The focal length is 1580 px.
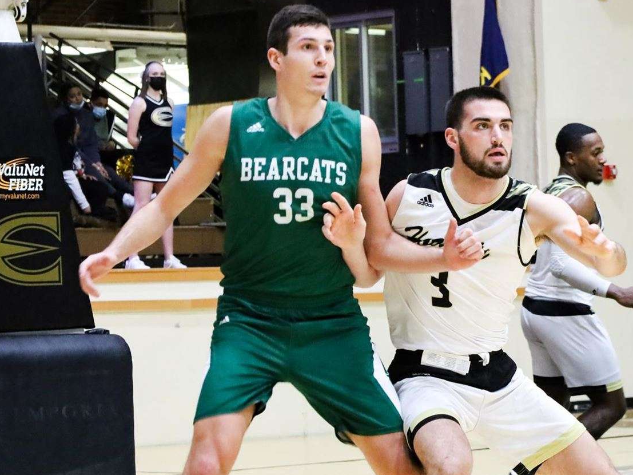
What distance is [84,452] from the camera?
8.61m

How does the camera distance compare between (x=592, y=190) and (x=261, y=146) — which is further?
(x=592, y=190)

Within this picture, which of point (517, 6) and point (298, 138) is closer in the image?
point (298, 138)

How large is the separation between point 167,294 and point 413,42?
199 inches

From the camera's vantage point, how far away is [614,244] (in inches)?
195

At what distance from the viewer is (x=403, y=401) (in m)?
4.77

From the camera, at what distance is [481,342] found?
4896 millimetres

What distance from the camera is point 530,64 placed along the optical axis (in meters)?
16.0

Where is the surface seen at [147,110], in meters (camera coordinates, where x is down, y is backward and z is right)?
(-1.11, -13.94, -1.47)

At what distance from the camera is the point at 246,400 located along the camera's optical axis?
455cm

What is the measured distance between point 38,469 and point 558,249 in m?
2.99

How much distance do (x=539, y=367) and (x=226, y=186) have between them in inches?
142

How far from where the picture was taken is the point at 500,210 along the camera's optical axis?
195 inches

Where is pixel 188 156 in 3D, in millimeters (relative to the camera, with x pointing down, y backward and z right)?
(-244, -4795, -384)

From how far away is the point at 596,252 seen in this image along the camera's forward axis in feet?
15.8

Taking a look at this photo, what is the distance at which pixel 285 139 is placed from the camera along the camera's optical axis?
4702 millimetres

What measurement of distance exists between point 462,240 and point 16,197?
4.55 meters

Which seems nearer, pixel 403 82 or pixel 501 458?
pixel 501 458

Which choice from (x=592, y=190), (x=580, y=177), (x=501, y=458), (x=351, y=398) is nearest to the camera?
(x=351, y=398)

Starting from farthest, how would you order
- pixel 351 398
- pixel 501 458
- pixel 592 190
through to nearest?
pixel 592 190 → pixel 501 458 → pixel 351 398

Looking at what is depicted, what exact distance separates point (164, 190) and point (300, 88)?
51 centimetres

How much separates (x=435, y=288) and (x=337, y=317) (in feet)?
1.23

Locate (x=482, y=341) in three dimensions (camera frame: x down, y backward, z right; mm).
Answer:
(322, -4900, 515)
